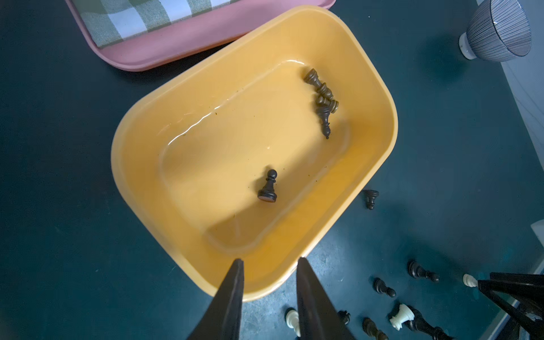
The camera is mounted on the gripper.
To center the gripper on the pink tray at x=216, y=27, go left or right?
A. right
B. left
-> B. left
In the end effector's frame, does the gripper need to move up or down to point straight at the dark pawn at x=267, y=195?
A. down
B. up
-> A. down
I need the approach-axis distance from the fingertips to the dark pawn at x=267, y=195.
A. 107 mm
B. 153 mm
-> A. 107 mm
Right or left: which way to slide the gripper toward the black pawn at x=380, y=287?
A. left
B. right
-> B. right
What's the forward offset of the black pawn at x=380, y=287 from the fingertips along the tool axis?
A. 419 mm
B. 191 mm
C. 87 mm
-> C. 87 mm
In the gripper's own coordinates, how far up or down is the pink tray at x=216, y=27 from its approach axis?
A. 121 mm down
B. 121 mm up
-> B. 121 mm up
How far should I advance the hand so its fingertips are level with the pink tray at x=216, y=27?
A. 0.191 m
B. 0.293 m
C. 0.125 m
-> A. 0.191 m
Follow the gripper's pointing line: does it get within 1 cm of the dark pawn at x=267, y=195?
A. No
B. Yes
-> A. No
